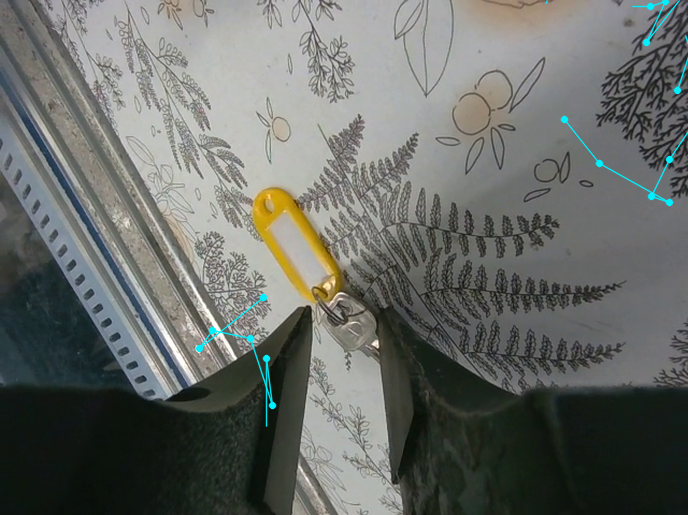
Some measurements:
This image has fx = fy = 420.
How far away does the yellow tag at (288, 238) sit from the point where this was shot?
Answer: 0.161 meters
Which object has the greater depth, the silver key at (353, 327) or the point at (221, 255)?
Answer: the point at (221, 255)
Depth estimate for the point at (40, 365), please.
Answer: 0.392 meters
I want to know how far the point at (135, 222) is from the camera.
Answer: 0.219 meters
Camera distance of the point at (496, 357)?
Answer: 0.134 meters
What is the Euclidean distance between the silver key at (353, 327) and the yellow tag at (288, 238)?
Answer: 0.042 meters
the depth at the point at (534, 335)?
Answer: 0.125 meters
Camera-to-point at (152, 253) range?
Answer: 0.220 meters
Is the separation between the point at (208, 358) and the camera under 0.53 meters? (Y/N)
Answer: Y
